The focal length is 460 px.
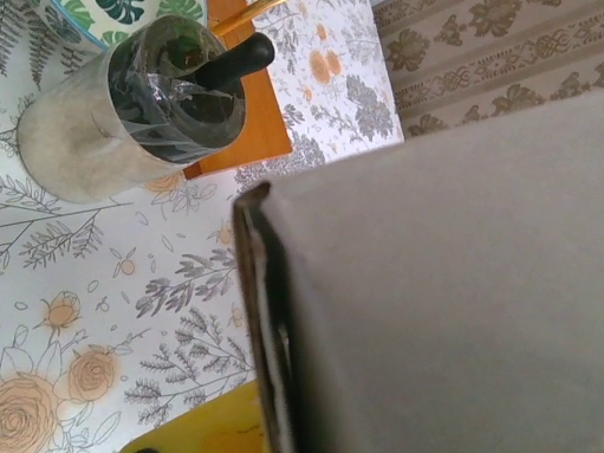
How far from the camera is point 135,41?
0.188m

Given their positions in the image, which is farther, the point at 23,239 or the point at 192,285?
the point at 192,285

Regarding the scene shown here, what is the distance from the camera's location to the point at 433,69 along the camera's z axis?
727 mm

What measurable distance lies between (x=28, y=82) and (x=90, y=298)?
0.412 ft

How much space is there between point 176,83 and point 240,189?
0.192 metres

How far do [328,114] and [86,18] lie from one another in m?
0.296

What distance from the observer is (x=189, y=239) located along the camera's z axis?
0.327m

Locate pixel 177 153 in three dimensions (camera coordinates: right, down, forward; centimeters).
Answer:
(-5.5, -3.3, 20.5)

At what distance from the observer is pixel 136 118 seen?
191 millimetres

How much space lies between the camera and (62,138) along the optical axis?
8.52 inches

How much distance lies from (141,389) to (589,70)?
665 mm

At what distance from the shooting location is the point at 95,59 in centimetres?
20.8

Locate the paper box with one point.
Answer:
(473, 297)

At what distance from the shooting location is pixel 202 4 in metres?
0.302

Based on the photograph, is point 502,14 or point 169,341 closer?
point 169,341

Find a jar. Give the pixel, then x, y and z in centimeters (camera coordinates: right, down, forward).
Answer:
(143, 108), at (-6.5, -4.8, 18.7)

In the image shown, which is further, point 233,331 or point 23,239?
point 233,331

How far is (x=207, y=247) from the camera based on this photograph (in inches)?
13.38

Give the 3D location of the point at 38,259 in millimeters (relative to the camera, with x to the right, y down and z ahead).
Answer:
(-139, 17, 241)
